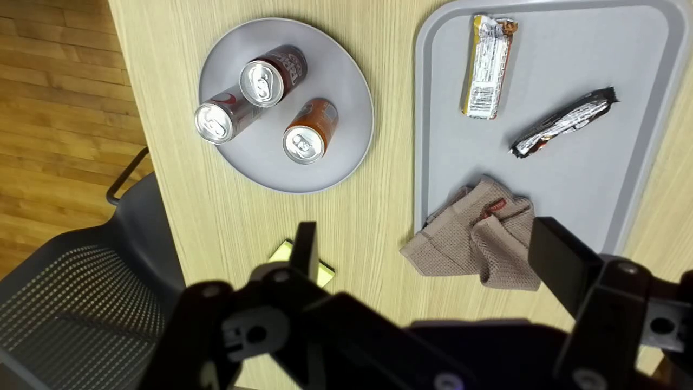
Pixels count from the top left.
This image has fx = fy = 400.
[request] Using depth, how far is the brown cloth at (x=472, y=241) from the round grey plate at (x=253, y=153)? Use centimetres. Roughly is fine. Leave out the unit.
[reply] 37
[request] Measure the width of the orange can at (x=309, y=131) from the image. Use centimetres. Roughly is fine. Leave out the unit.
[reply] 5
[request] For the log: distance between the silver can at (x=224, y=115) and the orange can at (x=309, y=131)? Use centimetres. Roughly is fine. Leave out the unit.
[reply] 11
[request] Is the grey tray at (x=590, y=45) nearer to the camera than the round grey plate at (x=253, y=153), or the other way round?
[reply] grey tray
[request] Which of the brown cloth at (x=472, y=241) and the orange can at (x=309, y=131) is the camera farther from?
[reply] brown cloth
